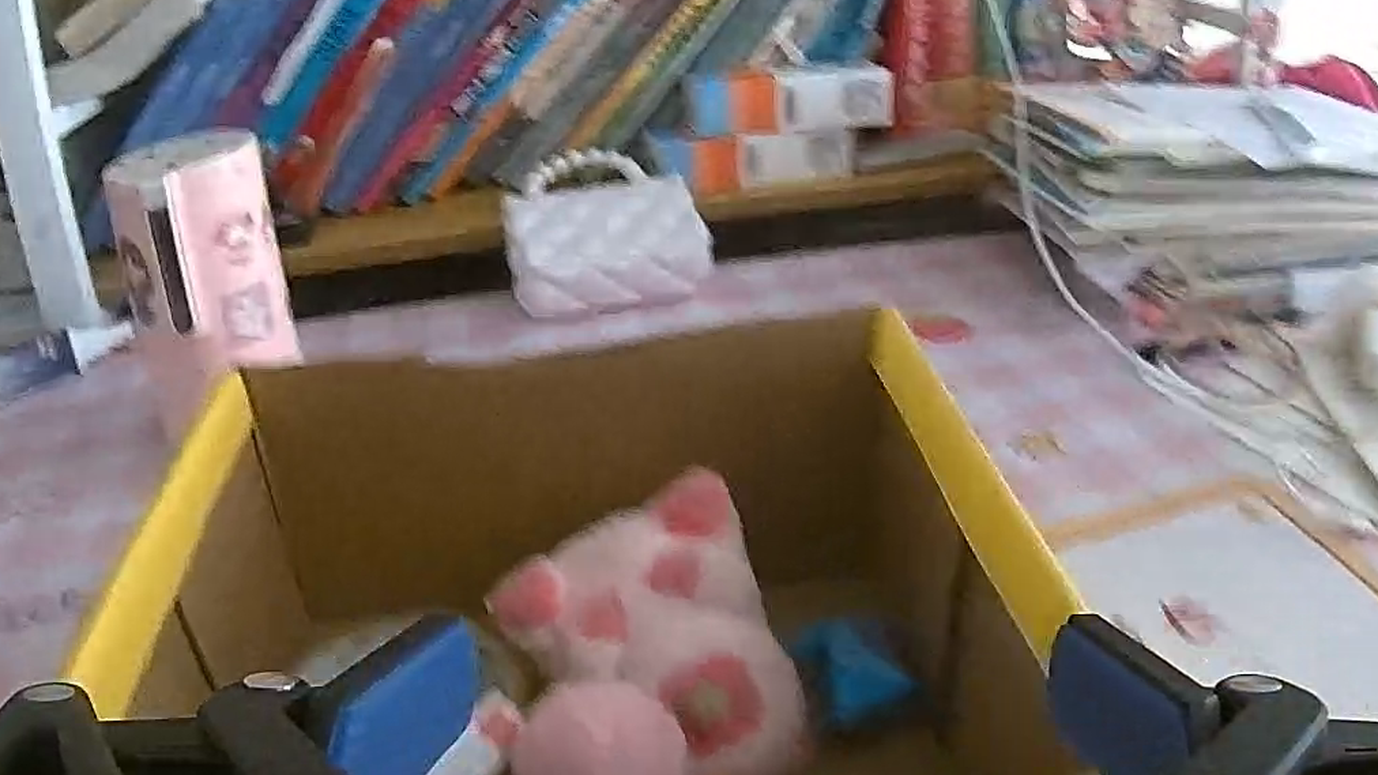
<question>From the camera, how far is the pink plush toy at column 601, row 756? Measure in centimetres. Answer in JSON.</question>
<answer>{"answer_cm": 23}</answer>
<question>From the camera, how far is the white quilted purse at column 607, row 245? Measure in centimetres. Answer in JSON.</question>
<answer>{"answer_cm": 62}</answer>
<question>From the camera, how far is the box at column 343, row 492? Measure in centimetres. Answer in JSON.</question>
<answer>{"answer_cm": 35}</answer>
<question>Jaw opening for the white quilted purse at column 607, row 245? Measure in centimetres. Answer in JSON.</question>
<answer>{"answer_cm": 12}</answer>
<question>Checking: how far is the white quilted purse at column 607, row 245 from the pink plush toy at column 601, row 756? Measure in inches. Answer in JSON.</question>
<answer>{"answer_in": 17}</answer>
